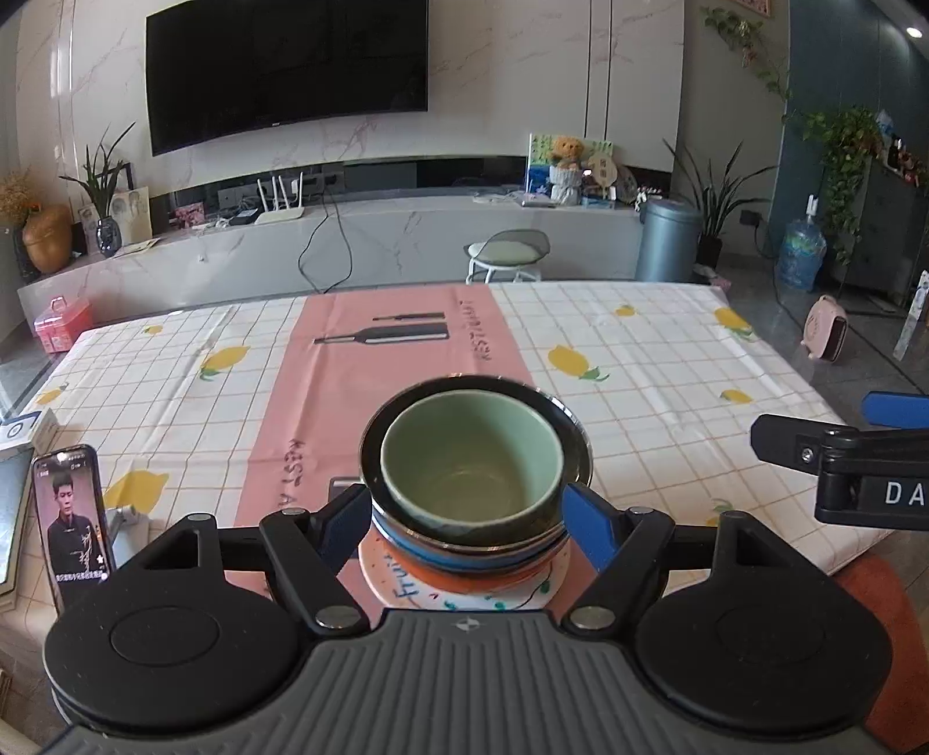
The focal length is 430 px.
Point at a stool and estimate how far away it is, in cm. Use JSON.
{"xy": [514, 252], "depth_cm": 138.5}
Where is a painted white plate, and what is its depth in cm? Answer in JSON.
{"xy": [388, 580], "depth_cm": 26.0}
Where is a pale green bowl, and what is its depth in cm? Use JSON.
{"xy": [469, 462], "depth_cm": 25.8}
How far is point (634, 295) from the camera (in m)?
0.67
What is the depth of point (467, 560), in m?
0.19
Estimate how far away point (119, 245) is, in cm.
142.3
